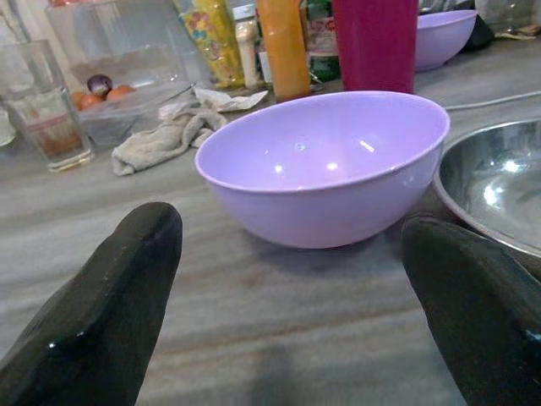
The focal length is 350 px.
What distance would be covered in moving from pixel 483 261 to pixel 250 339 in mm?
120

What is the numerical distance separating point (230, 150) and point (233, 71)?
43.1cm

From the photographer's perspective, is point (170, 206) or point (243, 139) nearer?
point (170, 206)

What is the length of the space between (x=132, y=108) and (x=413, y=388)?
0.432 m

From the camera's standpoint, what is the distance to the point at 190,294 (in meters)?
0.195

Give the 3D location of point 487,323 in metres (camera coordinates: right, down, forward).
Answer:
(0.041, 0.023, 0.065)

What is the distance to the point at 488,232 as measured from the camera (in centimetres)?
14.6

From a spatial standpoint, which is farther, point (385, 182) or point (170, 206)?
point (385, 182)

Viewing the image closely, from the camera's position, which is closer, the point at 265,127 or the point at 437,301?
the point at 437,301

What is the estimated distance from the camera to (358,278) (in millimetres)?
178

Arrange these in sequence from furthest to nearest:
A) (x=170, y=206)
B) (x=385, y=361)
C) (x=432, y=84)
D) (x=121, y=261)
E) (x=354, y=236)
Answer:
(x=432, y=84), (x=354, y=236), (x=385, y=361), (x=170, y=206), (x=121, y=261)

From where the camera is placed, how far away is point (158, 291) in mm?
81

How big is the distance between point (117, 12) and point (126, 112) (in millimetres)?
281

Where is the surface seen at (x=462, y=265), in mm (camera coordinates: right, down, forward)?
(40, 14, 73)

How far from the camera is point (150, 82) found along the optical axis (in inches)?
24.43

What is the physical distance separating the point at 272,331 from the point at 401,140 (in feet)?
0.450

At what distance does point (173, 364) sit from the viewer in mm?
159

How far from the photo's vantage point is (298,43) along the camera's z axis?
1.409 feet

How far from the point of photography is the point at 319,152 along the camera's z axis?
0.829 ft

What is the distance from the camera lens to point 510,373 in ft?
0.199

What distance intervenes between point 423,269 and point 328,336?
0.256 ft

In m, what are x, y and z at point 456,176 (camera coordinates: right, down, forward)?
(0.108, -0.015, 0.203)

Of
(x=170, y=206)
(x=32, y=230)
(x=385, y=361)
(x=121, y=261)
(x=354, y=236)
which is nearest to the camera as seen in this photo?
(x=121, y=261)
